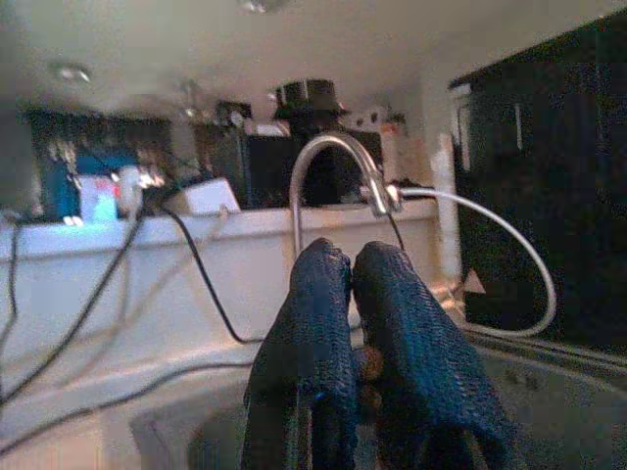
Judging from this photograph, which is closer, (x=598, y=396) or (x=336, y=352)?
(x=336, y=352)

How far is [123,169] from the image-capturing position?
0.52 meters

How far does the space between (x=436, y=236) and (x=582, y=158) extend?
33.7cm

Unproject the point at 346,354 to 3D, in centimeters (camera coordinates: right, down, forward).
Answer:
(0.5, 1.9, 6.2)

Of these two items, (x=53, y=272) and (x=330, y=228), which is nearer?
(x=53, y=272)

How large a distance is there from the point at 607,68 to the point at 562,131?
0.307ft

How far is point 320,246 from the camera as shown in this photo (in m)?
0.10

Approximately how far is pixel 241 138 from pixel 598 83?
55.2 centimetres

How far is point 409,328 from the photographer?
0.217 ft

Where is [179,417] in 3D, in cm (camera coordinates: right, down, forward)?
(-16.2, 21.1, 45.9)

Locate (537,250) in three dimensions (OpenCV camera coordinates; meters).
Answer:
(0.349, 0.019, 0.621)

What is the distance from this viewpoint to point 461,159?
71.1cm

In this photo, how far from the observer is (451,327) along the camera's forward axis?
6.8 cm

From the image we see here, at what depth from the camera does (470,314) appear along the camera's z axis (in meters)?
0.72

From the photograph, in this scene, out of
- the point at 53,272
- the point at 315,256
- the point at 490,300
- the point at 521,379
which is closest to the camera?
the point at 315,256

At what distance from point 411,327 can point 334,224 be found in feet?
2.02

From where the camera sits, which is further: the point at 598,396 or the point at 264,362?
the point at 598,396

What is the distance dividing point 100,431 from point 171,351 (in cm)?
13.1

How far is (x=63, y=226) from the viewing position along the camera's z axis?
458 mm

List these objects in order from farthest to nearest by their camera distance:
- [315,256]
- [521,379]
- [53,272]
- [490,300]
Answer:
1. [490,300]
2. [521,379]
3. [53,272]
4. [315,256]

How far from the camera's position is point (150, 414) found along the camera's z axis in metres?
0.47

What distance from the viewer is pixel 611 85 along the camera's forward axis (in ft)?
1.72
